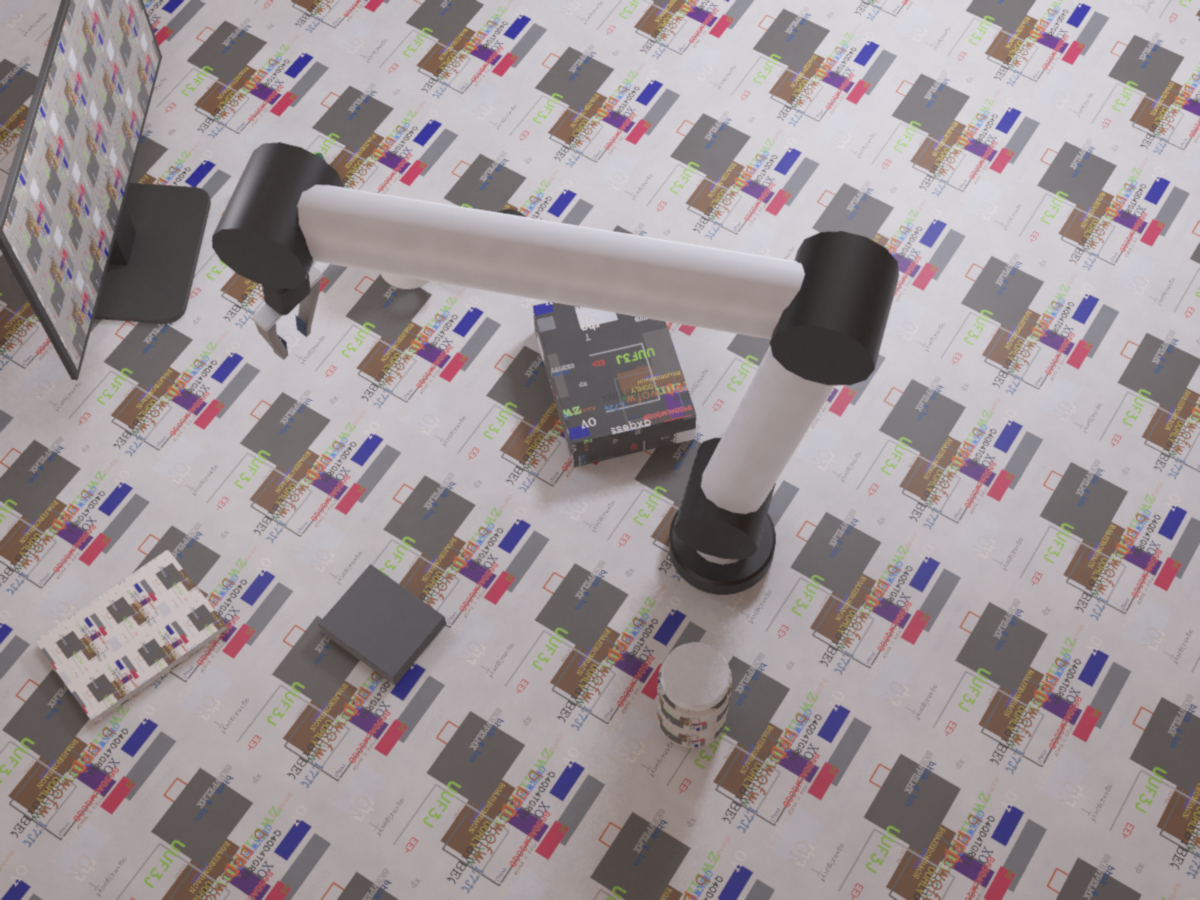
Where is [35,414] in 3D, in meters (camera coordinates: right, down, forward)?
(-0.732, -0.046, 2.309)

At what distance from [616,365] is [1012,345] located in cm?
52.9

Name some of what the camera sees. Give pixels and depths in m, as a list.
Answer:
- box [382,624]: 2.139 m

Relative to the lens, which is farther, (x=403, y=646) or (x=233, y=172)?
(x=233, y=172)

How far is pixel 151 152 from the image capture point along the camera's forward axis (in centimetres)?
250.4

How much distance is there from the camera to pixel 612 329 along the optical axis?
2.283 m

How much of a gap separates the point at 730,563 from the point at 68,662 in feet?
2.636

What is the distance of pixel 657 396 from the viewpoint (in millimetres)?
2236

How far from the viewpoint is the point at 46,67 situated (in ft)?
6.692

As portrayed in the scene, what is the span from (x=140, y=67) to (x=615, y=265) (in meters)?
0.985

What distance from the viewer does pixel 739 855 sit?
6.658 feet

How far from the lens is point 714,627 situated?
216.0 cm

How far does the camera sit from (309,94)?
100.35 inches

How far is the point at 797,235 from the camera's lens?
242.6cm

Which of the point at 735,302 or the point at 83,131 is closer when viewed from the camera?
the point at 735,302

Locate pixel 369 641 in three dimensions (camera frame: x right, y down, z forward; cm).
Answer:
(-27.6, 22.9, 212.9)

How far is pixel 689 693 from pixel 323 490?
572 millimetres
